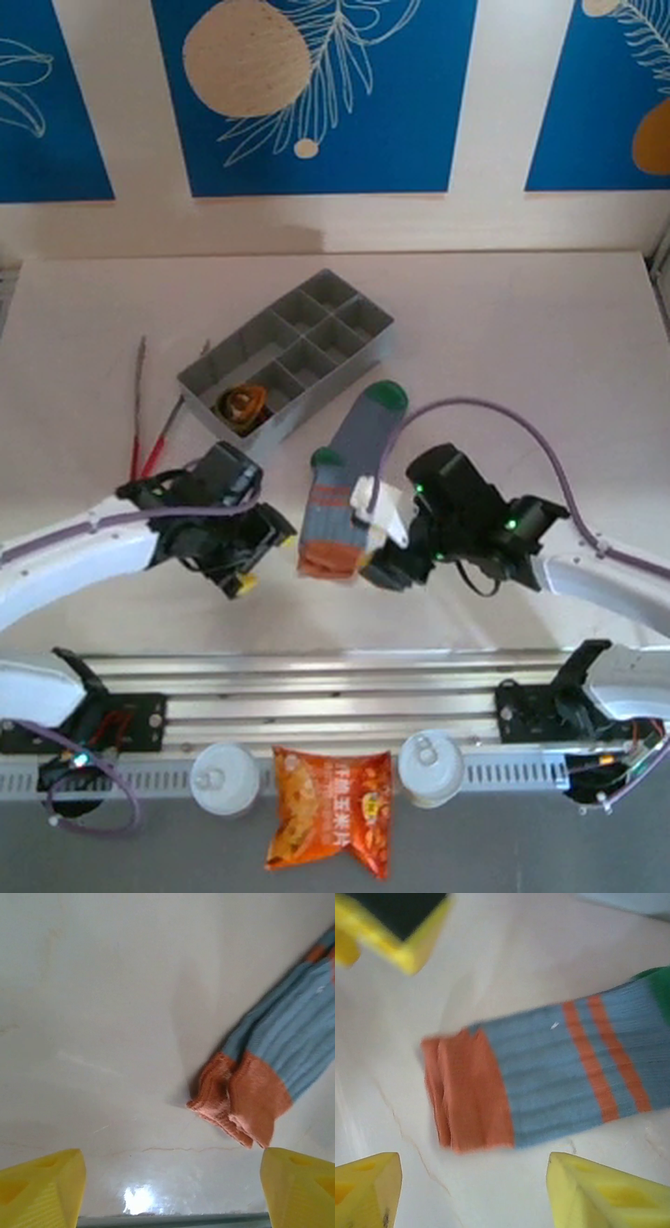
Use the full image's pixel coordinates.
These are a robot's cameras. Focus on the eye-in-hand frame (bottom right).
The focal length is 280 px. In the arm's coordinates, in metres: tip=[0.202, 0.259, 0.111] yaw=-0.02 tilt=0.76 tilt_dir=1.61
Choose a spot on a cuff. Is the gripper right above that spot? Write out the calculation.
Cuff: pixel (467, 1091)
Where the gripper would land: (481, 1159)
Gap right in the picture ≈ -0.008 m
Gap up in the picture ≈ 0.042 m
Picture right, in the arm's axes = (cos(yaw), sin(yaw)) = (cos(-0.02), sin(-0.02)) = (1.000, -0.020)
Picture up, in the arm's axes = (-sin(yaw), cos(yaw)) = (0.020, 1.000)
Move = gap right * picture right + gap up * picture up = -0.008 * (1.000, -0.020) + 0.042 * (0.020, 1.000) = (-0.007, 0.042) m
New position = tip + move = (0.202, 0.259) + (-0.007, 0.042) = (0.195, 0.301) m
Distance to move = sqrt((-0.007)^2 + 0.042^2) = 0.043 m
Lined up (within 0.02 m)? 0.043 >= 0.02, so no
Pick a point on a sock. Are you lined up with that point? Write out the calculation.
Sock: pixel (580, 1070)
Where the gripper would land: (481, 1159)
Gap right in the picture ≈ 0.067 m
Gap up in the picture ≈ 0.057 m
Picture right, in the arm's axes = (cos(yaw), sin(yaw)) = (cos(-0.02), sin(-0.02)) = (1.000, -0.020)
Picture up, in the arm's axes = (-sin(yaw), cos(yaw)) = (0.020, 1.000)
Move = gap right * picture right + gap up * picture up = 0.067 * (1.000, -0.020) + 0.057 * (0.020, 1.000) = (0.068, 0.056) m
New position = tip + move = (0.202, 0.259) + (0.068, 0.056) = (0.270, 0.315) m
Distance to move = sqrt(0.068^2 + 0.056^2) = 0.088 m
Lined up (within 0.02 m)? 0.088 >= 0.02, so no
